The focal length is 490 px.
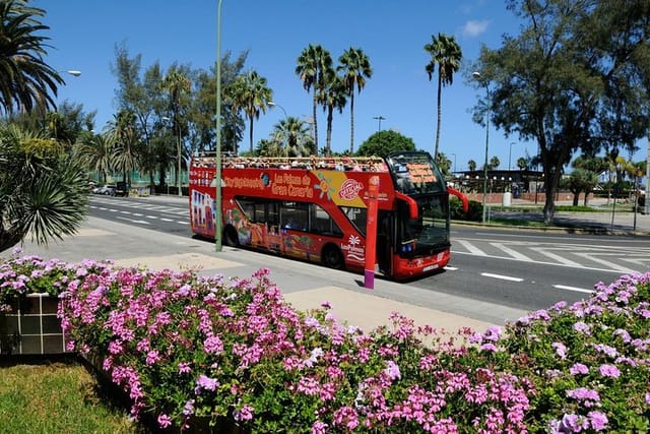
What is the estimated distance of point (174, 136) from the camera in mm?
72375

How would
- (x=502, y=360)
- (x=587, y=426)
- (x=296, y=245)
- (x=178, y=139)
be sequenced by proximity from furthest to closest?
(x=178, y=139)
(x=296, y=245)
(x=502, y=360)
(x=587, y=426)

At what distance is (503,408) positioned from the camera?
2.85 metres

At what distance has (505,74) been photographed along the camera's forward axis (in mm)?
29609

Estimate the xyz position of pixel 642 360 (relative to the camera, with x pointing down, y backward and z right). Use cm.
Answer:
(107, -366, 238)

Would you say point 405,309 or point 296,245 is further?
point 296,245

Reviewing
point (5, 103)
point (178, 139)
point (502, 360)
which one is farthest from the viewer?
point (178, 139)

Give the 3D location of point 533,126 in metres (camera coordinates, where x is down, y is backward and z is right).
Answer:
(-5.68, -30.75, 13.12)

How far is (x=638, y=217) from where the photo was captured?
4566 centimetres

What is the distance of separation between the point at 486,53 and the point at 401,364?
102 ft

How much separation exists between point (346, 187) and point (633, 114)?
22989 millimetres

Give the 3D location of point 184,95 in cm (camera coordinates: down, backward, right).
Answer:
(-1726, -6925, -1992)

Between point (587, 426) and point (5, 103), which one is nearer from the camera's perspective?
point (587, 426)

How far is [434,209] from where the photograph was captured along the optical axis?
515 inches

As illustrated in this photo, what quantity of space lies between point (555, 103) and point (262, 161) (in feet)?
65.1

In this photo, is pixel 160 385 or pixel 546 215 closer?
pixel 160 385

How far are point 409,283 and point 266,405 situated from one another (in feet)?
33.5

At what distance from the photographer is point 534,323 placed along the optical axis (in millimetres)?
4629

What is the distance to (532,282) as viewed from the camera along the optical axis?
43.4 feet

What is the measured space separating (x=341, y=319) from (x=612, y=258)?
14.0m

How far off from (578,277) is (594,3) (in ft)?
72.2

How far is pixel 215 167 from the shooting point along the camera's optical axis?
63.4 feet

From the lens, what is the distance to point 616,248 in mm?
21188
